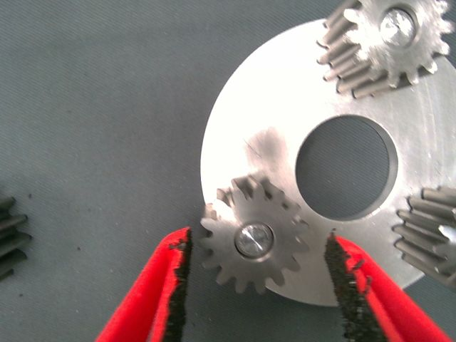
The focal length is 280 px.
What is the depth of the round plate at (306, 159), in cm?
14.3
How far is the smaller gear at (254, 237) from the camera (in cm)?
10.4
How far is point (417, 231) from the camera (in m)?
0.13
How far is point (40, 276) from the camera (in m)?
0.14
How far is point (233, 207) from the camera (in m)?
0.10
